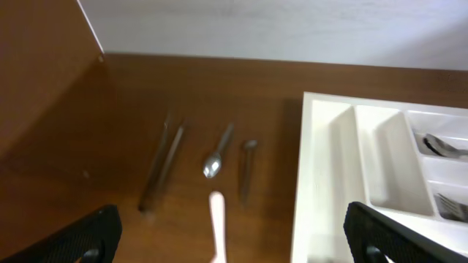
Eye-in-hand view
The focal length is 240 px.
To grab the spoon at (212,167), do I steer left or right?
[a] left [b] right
[a] left
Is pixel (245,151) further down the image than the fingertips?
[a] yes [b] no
[b] no
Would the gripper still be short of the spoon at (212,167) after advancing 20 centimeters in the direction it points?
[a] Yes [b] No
[a] Yes
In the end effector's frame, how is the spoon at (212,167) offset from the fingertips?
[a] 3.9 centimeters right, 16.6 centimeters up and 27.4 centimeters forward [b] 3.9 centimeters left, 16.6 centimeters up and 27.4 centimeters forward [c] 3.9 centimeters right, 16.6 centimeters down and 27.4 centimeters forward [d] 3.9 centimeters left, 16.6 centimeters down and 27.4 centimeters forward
[d] 3.9 centimeters left, 16.6 centimeters down and 27.4 centimeters forward
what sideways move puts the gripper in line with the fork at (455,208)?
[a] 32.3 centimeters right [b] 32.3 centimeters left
[a] 32.3 centimeters right
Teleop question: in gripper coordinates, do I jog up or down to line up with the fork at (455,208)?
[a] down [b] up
[a] down
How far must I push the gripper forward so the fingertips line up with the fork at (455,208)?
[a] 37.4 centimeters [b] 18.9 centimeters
[b] 18.9 centimeters
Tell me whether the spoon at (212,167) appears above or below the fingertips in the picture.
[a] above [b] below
[a] above
